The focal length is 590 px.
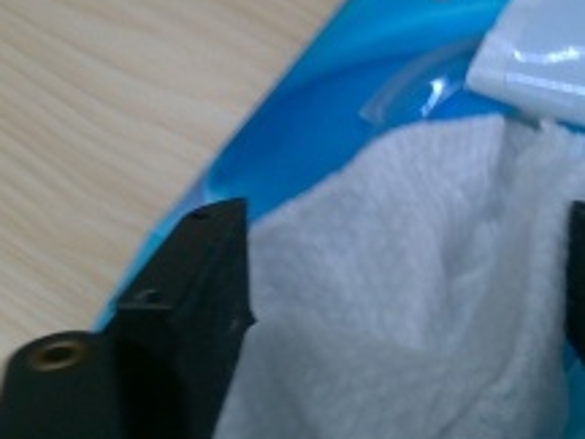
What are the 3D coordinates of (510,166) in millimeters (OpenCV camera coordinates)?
(43, -10, 111)

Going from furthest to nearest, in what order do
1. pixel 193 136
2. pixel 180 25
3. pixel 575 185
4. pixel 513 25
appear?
1. pixel 180 25
2. pixel 193 136
3. pixel 513 25
4. pixel 575 185

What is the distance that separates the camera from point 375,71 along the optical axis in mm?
143

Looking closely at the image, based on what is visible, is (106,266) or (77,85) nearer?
(106,266)

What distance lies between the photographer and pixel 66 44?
225 millimetres

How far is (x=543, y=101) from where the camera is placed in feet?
0.42

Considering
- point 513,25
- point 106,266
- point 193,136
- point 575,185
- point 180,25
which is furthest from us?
point 180,25

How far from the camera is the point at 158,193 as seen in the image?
0.20m

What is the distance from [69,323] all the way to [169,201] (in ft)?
0.15

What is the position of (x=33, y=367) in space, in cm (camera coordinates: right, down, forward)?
(-2.7, 1.5, 6.5)

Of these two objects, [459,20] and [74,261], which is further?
[74,261]

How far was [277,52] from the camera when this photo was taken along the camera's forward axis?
0.734 ft

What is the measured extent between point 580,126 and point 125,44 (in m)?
0.17

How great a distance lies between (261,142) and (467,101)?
0.05 metres

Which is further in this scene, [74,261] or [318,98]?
[74,261]

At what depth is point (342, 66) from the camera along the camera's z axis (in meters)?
0.15

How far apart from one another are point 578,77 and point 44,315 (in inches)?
6.24

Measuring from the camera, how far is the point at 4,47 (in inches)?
8.85

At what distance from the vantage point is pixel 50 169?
0.20 meters

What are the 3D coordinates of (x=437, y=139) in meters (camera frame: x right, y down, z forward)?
(0.028, -0.016, 0.112)

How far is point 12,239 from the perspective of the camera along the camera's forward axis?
0.19 m

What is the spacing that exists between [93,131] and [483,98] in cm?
13.5

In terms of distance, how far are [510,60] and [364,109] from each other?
0.04 metres
